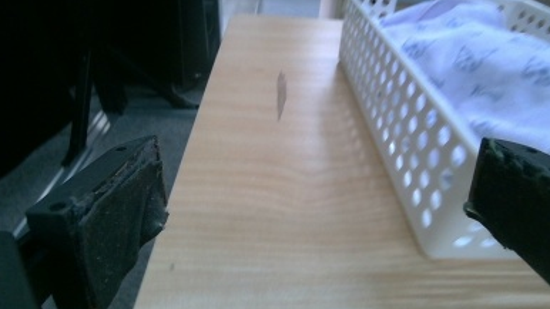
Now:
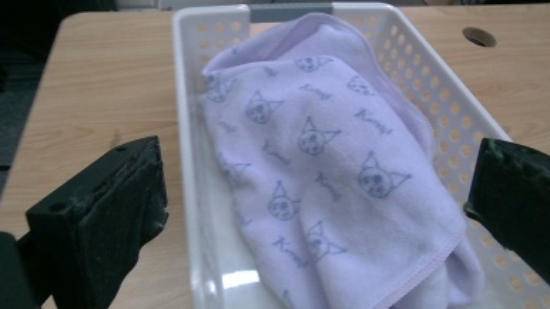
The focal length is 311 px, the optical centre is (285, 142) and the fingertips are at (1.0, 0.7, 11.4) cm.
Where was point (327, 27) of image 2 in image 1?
[463, 5]
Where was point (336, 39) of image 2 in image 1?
[474, 10]
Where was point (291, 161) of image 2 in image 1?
[445, 82]
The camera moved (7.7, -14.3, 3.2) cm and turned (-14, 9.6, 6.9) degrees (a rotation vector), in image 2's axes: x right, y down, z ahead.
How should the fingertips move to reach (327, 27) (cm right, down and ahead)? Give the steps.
In image 1: (463, 5)
Lens distortion: small
Corrected for the turn = (463, 5) rotated by (14, -9.6, -6.9) degrees = (398, -103)
Shift in y = -103 - 27 = -130 px
Pixels from centre = -103 - 142 = -245 px
Depth = (focal length * move down - pixels from centre * move ahead) / shift = (311 * (-14.3) - (-245) * 3.2) / (-130) = (-4447.3 - (-784)) / (-130) = -3663.3 / (-130) = 28.2 cm
Right of the camera = (x - centre x) * depth / focal length = (327 - 285) * 28.2 / 311 = 3.8 cm
Down from the camera = (y - centre y) * depth / focal length = (27 - 142) * 28.2 / 311 = -10.4 cm
Offset = (right, down, depth) - fingertips = (3.8, -10.4, 28.2) - (1.0, 0.7, 11.4) = (2.8, -11.1, 16.8) cm
Would closing now pinch that exact spot? no
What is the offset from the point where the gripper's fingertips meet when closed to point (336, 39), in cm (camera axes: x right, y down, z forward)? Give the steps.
In image 1: (474, 10)
Lens distortion: small
Corrected for the turn = (474, 10) rotated by (14, -9.6, -6.9) degrees = (409, -97)
Shift in y = -97 - 39 = -136 px
Pixels from centre = -97 - 142 = -239 px
Depth = (focal length * move down - pixels from centre * move ahead) / shift = (311 * (-14.3) - (-239) * 3.2) / (-136) = (-4447.3 - (-764.8)) / (-136) = -3682.5 / (-136) = 27.1 cm
Right of the camera = (x - centre x) * depth / focal length = (336 - 285) * 27.1 / 311 = 4.4 cm
Down from the camera = (y - centre y) * depth / focal length = (39 - 142) * 27.1 / 311 = -9.0 cm
Offset = (right, down, depth) - fingertips = (4.4, -9.0, 27.1) - (1.0, 0.7, 11.4) = (3.4, -9.7, 15.7) cm
Would closing now pinch that exact spot? no
